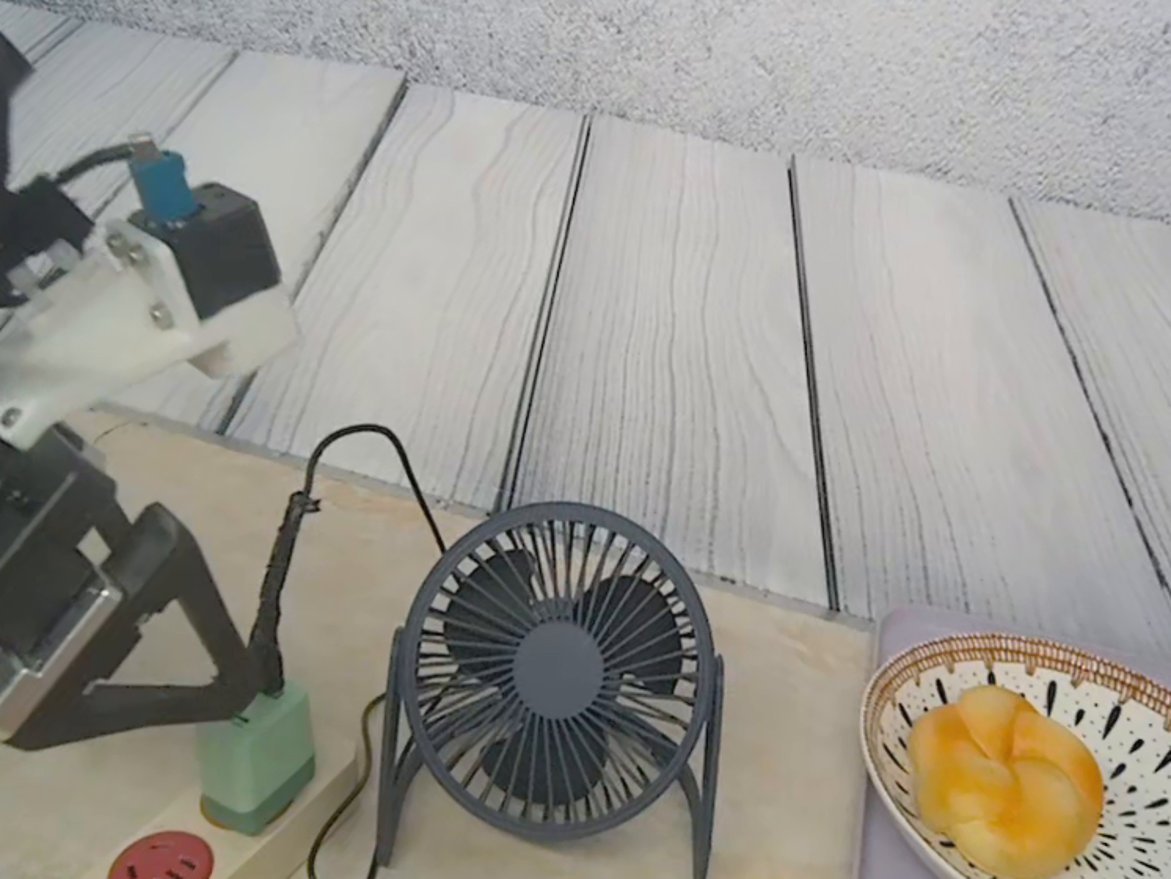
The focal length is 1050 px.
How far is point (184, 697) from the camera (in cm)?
33.7
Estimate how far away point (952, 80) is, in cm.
72.6
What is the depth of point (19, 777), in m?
0.45
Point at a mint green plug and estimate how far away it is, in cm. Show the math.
Position in the image: (258, 754)
Edge pixels: (200, 763), (314, 755)
Apparent size = sqrt((314 - 200)^2 + (763 - 755)^2) = 114 px
Actual size ≈ 4.1 cm
Distance = focal length * actual size / apparent size = 1050 * 4.1 / 114 = 37.8 cm
